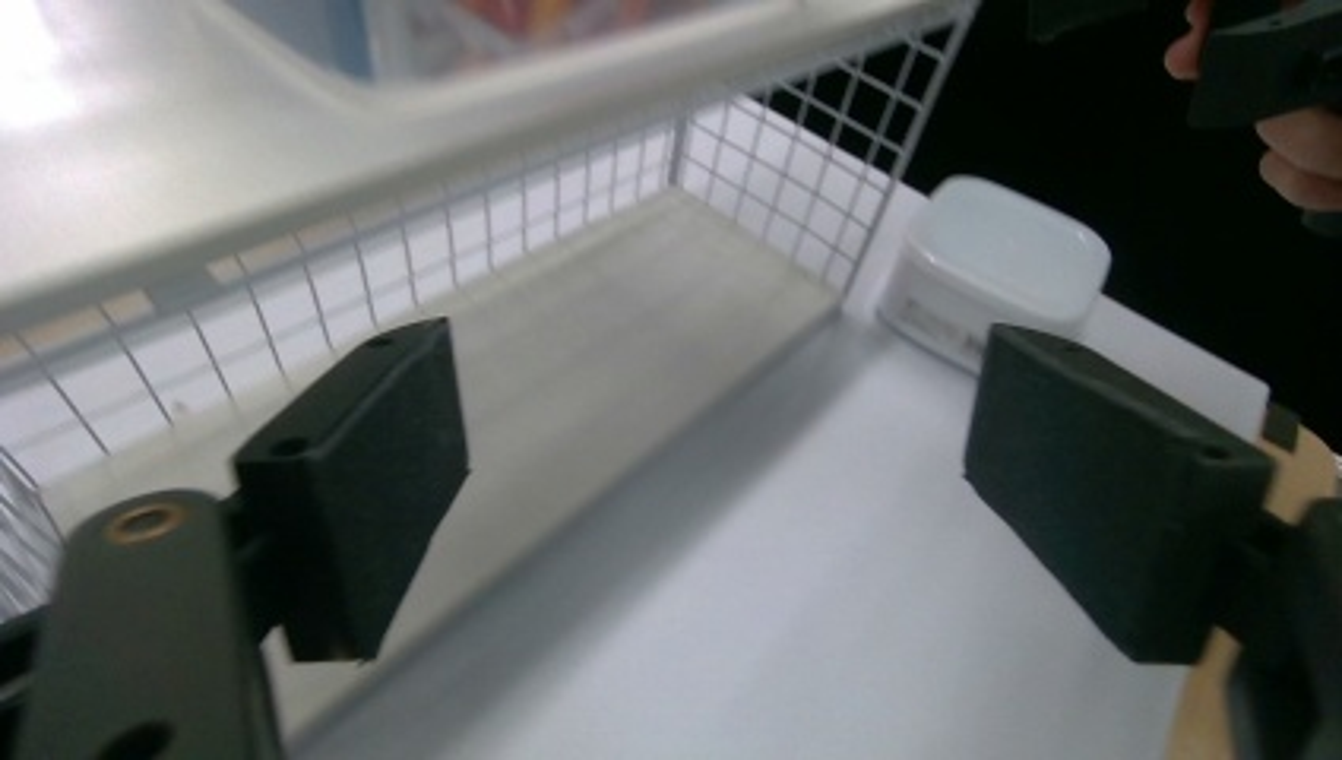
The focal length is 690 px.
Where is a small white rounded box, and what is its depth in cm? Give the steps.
Position in the image: (1004, 261)
Edges: (906, 236), (1082, 324)
Span in the image = √((1082 - 906)² + (324 - 236)²) = 197 px
Actual span ≈ 10.9 cm
Depth = focal length · actual span / span in the image = 690 · 10.9 / 197 = 38.2 cm
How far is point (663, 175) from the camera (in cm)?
51.4
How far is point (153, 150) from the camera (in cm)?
13.1
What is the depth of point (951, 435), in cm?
39.5
